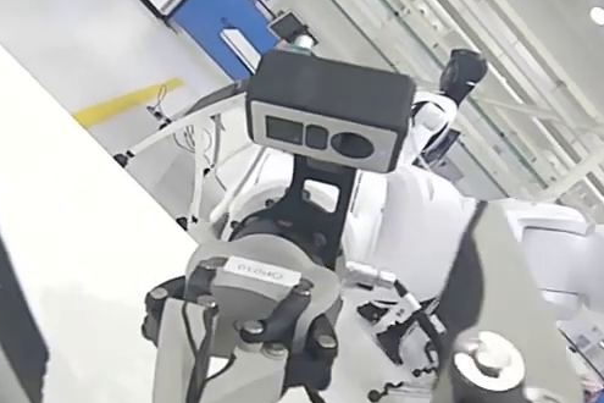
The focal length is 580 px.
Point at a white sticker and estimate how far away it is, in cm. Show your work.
Position in the image: (239, 266)
Edges: (226, 263), (298, 281)
Apparent size = √((298 - 226)² + (281 - 263)²) = 74 px
True size ≈ 3.4 cm
Distance from the camera = focal length · true size / apparent size = 580 · 3.4 / 74 = 26.6 cm
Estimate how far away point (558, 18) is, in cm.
553.2
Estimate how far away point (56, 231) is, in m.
0.533
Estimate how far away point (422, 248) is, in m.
0.378
